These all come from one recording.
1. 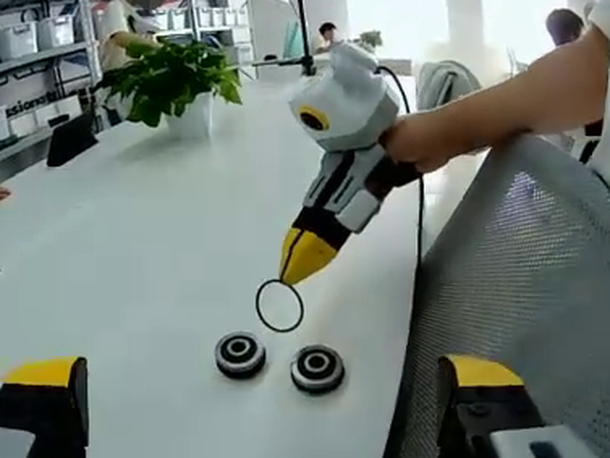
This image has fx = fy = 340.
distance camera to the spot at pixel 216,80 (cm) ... 82.7
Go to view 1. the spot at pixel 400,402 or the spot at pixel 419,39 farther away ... spot at pixel 419,39
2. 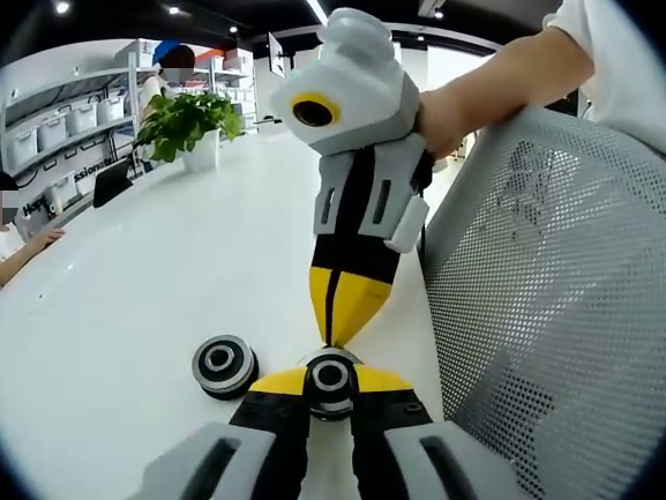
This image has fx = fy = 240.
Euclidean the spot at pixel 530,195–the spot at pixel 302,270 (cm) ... 21.2
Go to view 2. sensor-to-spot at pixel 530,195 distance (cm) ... 13.9
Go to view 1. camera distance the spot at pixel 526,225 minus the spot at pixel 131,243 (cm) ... -22.8
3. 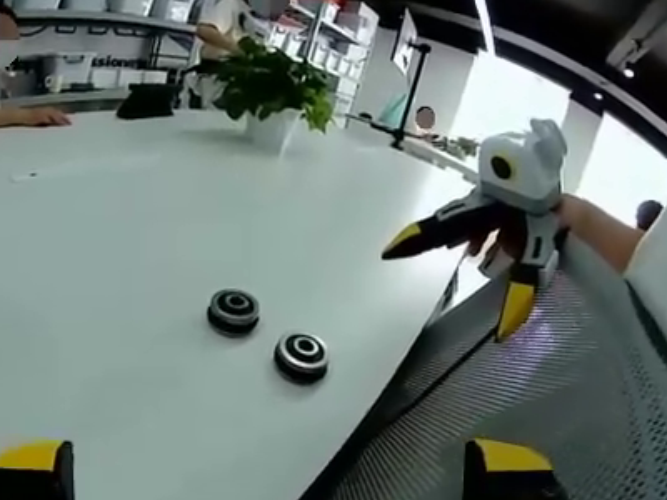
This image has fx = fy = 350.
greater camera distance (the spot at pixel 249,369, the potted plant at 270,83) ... potted plant at 270,83
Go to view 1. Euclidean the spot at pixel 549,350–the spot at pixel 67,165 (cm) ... 115.4
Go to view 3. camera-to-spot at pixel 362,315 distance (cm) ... 36.5
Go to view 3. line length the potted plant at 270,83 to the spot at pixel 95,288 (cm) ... 76.4
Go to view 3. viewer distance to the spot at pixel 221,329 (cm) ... 27.0
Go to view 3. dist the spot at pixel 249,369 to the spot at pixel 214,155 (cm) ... 62.8
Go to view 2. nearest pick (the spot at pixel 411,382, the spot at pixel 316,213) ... spot at pixel 411,382
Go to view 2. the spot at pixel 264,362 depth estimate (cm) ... 14.8
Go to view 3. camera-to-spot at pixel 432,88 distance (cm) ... 486.1
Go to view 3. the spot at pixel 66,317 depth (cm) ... 22.1
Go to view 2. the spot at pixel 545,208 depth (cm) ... 12.3
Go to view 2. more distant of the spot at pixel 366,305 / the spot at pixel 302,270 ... spot at pixel 302,270
